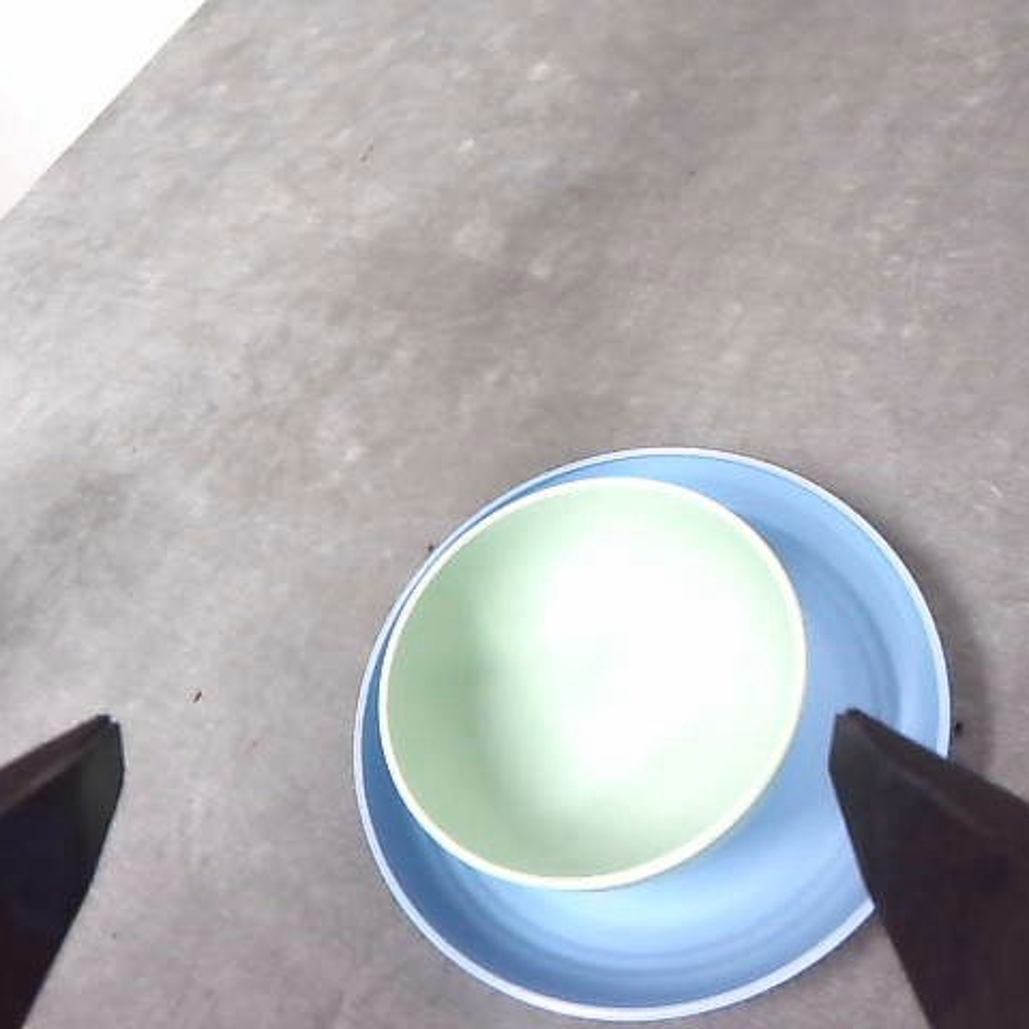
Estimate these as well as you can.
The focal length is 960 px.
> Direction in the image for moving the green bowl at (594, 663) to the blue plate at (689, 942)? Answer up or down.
Down.
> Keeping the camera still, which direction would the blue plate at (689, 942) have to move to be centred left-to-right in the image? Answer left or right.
Left.
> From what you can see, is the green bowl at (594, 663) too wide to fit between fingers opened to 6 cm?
Yes.
